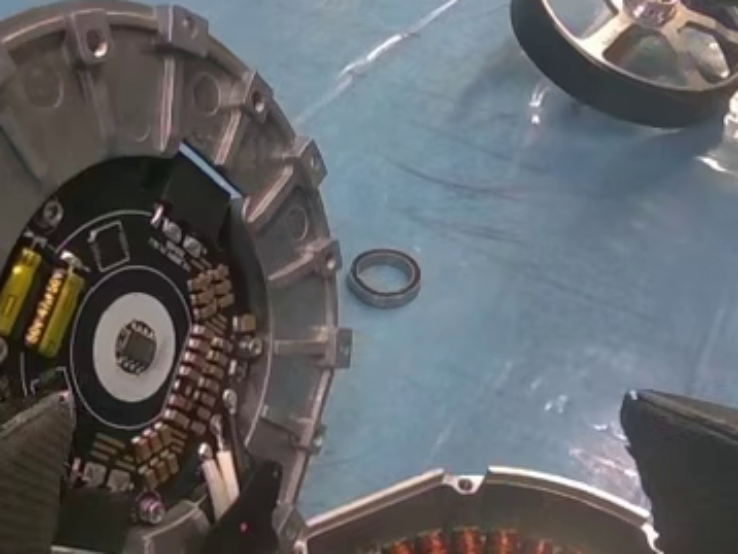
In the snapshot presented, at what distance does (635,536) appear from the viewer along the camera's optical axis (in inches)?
5.94

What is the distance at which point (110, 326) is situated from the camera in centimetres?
11.3

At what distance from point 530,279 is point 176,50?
15.4 centimetres

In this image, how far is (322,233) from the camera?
0.482ft

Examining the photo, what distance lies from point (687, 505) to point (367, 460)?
0.357 feet

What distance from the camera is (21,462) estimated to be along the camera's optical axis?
3.23 inches

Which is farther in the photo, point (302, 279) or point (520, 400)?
point (520, 400)

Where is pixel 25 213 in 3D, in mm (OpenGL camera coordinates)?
(-43, 8, -98)

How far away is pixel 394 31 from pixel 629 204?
0.130 meters

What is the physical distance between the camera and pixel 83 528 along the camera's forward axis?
0.349 ft

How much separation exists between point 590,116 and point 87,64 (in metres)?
0.237

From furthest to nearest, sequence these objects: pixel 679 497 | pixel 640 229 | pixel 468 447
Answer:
pixel 640 229 → pixel 468 447 → pixel 679 497

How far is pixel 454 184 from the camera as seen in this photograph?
0.905ft

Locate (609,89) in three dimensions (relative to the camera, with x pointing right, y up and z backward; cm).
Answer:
(7.6, 6.0, -28.1)

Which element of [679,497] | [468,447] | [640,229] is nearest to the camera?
[679,497]

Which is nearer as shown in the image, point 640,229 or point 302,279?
point 302,279

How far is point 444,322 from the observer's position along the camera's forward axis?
0.758 feet

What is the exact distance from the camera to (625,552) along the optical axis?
152 millimetres

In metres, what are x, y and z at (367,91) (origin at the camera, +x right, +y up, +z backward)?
(-0.001, 0.069, -0.314)

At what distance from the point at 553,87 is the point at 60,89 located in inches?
9.79

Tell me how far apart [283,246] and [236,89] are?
0.028 m

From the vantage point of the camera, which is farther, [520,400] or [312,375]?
[520,400]

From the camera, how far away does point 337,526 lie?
5.62 inches
